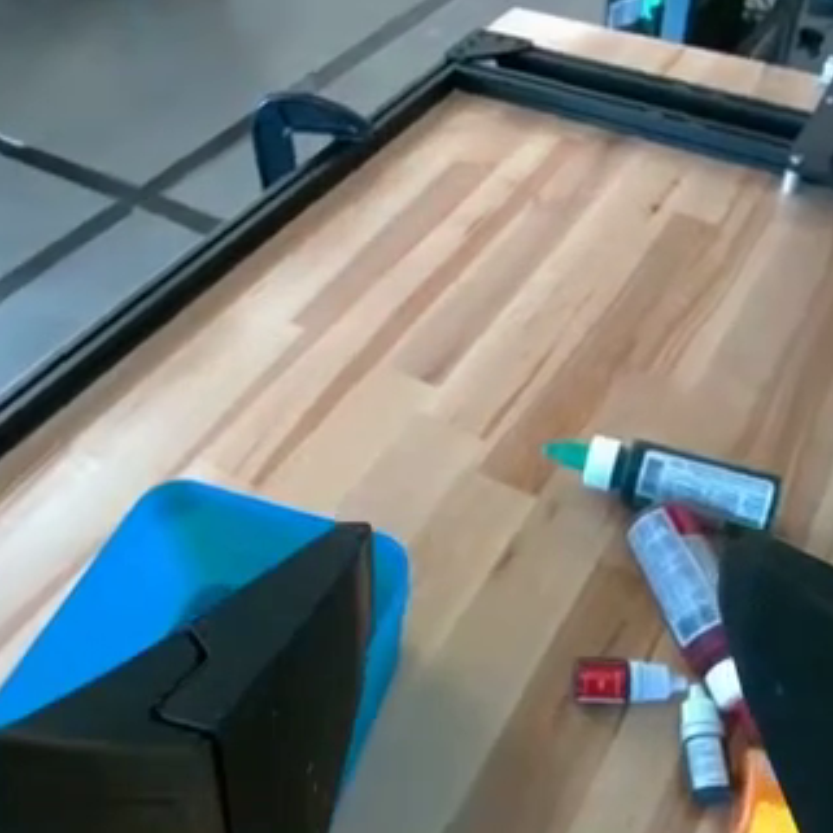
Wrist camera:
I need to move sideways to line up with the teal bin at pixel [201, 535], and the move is 13.1 centimetres to the left.
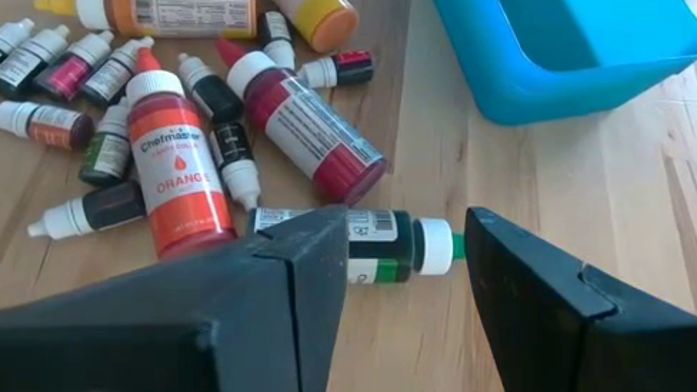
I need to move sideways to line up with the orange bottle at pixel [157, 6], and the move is 12.8 centimetres to the left.
